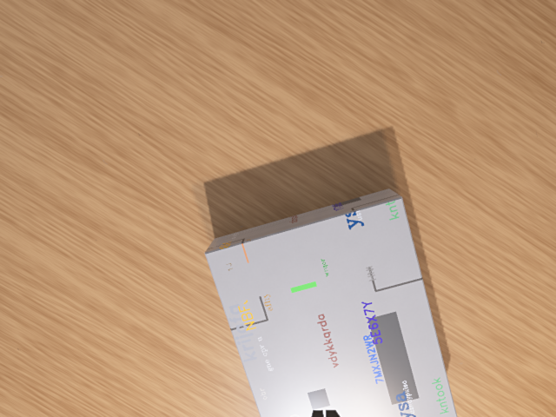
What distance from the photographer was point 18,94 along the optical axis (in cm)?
27.1

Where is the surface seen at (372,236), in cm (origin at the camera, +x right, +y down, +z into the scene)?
(5.4, 1.6, 24.5)

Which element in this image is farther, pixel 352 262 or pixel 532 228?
pixel 532 228

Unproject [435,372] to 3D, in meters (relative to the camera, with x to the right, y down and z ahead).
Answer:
(0.095, 0.098, 0.259)

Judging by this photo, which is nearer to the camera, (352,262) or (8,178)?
(352,262)

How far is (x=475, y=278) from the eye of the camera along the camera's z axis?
283 mm

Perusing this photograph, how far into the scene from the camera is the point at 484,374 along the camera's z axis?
0.296 metres

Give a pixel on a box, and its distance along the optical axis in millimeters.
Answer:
(334, 313), 255 millimeters

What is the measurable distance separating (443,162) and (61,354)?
11.42 inches

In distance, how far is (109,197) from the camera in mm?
281

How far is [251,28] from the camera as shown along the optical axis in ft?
0.850

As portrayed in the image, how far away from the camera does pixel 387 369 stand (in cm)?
26.0

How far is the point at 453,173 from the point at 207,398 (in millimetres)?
227

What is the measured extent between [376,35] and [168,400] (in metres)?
0.281

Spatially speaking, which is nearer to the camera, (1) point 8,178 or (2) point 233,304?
(2) point 233,304

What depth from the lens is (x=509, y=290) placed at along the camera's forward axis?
284mm

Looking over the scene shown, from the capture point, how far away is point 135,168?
27.7 cm

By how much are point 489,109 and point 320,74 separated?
10.6 centimetres
